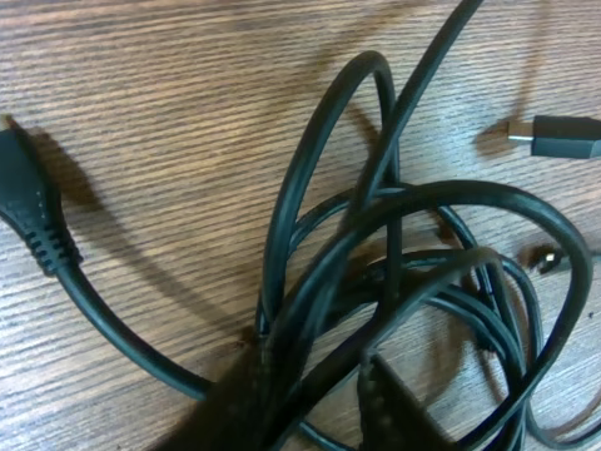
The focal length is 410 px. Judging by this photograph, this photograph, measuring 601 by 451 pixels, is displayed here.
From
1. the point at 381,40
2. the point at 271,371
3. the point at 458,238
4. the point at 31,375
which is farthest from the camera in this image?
the point at 458,238

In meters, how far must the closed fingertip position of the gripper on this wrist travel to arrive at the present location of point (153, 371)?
0.056

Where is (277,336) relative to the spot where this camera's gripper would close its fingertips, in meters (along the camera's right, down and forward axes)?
(-0.009, -0.005, 0.010)

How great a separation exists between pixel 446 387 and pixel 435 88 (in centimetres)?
13.0

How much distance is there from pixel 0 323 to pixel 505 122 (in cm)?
19.4

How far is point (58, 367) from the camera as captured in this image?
12.5 cm

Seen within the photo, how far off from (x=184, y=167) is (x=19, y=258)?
0.173ft

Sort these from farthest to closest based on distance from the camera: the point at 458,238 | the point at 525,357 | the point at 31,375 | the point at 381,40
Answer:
the point at 525,357 → the point at 458,238 → the point at 381,40 → the point at 31,375

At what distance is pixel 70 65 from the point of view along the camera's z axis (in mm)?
114

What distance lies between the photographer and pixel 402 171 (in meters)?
0.156

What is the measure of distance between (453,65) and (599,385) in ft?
0.656

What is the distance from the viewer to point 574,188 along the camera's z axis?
19.0 centimetres

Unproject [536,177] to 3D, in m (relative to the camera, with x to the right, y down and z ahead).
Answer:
(0.108, -0.022, 0.181)

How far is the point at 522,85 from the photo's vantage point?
0.170 m

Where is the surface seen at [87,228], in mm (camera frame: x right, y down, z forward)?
(-63, 1, 122)

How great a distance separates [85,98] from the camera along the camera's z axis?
0.117 m

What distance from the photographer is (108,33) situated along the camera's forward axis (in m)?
0.117

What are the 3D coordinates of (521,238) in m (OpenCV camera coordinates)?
(0.103, 0.006, 0.183)

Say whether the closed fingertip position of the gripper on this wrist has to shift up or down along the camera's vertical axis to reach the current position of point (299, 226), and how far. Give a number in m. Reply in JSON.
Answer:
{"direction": "up", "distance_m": 0.034}

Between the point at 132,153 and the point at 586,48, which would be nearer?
the point at 132,153

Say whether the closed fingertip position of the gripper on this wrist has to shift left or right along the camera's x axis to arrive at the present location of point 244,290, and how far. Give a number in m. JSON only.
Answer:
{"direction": "left", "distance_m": 0.022}

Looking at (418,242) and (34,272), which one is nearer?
(34,272)

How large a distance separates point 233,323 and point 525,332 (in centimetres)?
14.3

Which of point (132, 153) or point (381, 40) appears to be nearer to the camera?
point (132, 153)

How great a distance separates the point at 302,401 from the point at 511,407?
11.9 cm

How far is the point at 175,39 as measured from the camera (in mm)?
123

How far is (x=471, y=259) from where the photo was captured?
152 mm
